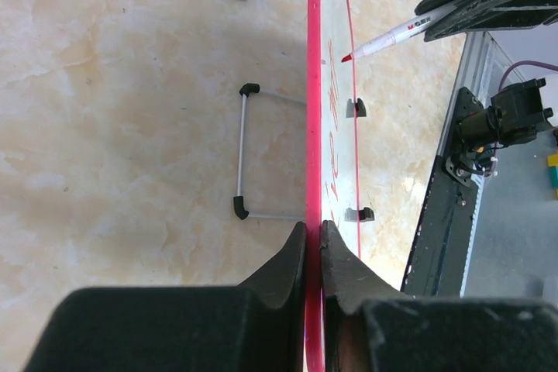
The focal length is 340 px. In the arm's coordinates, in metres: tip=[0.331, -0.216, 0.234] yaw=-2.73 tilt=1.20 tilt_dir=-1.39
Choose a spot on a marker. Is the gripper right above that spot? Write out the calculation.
Marker: pixel (415, 26)
Where the gripper would land: (203, 255)
Error right in the picture: about 0.066 m
Error up in the picture: about 0.131 m
Picture right, in the arm's axes = (cos(yaw), sin(yaw)) = (cos(-2.73), sin(-2.73)) = (-0.916, -0.400)
Picture up, in the arm's axes = (-sin(yaw), cos(yaw)) = (0.400, -0.916)
Move = error right * picture right + error up * picture up = 0.066 * (-0.916, -0.400) + 0.131 * (0.400, -0.916) = (-0.008, -0.146) m
Target = tip + move = (0.331, -0.216) + (-0.008, -0.146) = (0.323, -0.362) m
Length of the move = sqrt((-0.008)^2 + (-0.146)^2) = 0.146 m
Lined up (within 0.02 m)? 0.146 >= 0.02, so no
